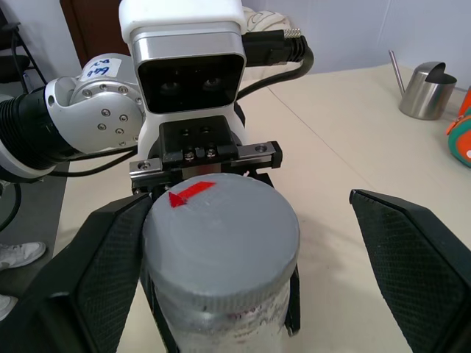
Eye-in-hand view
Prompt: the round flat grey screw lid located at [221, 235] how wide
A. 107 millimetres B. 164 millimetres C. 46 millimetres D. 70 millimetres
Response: C

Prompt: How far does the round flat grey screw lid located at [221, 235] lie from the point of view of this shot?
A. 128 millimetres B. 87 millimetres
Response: B

